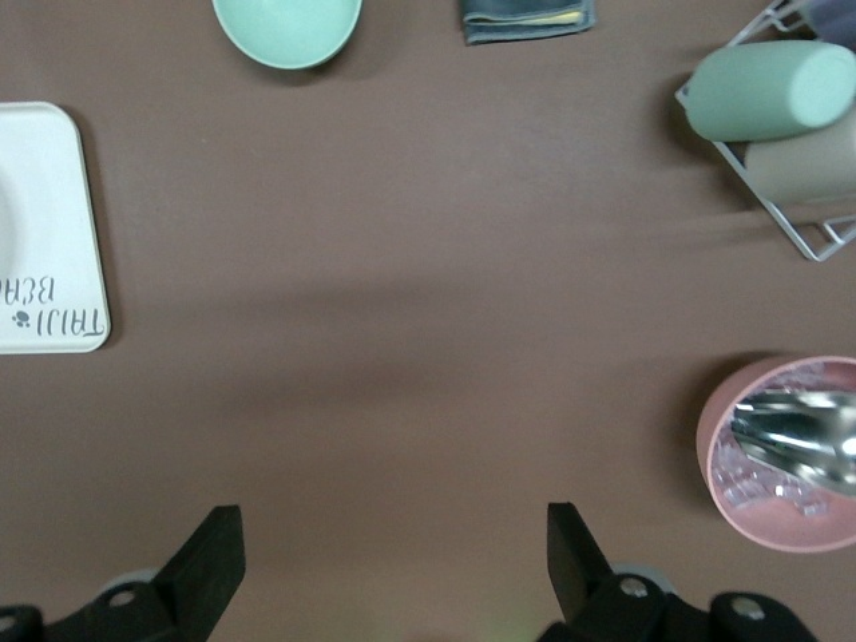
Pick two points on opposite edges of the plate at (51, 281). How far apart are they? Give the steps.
Actual span ~ 26.8 cm
Edge pixels: (54, 106), (54, 352)
Span in the image = 352 - 106 = 246 px
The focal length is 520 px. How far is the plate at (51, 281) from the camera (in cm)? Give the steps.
Depth = focal length * actual span / span in the image = 520 * 26.8 / 246 = 56.7 cm
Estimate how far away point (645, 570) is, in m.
0.61
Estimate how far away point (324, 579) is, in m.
0.64
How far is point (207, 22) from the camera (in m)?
0.51
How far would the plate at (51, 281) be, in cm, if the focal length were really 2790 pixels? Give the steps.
Depth = focal length * actual span / span in the image = 2790 * 26.8 / 246 = 304.0 cm
